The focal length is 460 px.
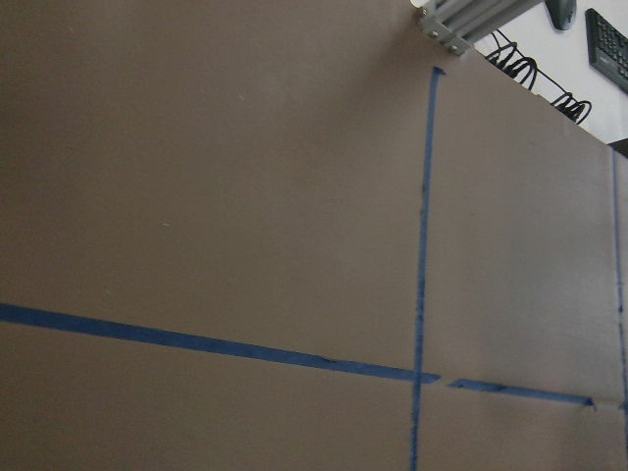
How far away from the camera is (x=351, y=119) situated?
0.45 m

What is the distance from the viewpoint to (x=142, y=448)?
0.982 ft

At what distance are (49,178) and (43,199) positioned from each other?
15mm

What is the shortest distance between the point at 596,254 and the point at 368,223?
0.47 meters

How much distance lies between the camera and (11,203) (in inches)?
10.92

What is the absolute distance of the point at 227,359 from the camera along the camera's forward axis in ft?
1.12

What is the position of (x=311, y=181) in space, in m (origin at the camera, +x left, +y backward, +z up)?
(0.003, -0.411, 0.052)

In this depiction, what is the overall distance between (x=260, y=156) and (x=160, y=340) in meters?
0.17

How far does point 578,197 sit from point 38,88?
0.72 m

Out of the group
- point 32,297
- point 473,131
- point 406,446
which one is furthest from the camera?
point 473,131

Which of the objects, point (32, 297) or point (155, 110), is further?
point (155, 110)

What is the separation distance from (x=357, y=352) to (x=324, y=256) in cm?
9.2

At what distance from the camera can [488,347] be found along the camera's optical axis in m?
0.52

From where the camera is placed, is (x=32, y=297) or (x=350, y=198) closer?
(x=32, y=297)

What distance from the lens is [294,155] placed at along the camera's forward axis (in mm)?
405

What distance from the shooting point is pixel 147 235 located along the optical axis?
322mm

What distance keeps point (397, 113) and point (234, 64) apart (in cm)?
19.2

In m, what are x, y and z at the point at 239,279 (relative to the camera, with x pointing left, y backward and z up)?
(0.058, -0.357, -0.032)

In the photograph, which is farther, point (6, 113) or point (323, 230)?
point (323, 230)

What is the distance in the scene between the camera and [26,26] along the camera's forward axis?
0.970 ft

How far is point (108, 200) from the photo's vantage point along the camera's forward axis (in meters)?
0.31

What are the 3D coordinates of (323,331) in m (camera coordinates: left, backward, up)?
(-0.008, -0.394, -0.080)

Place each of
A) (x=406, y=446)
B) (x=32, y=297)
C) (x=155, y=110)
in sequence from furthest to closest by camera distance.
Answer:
(x=406, y=446), (x=155, y=110), (x=32, y=297)
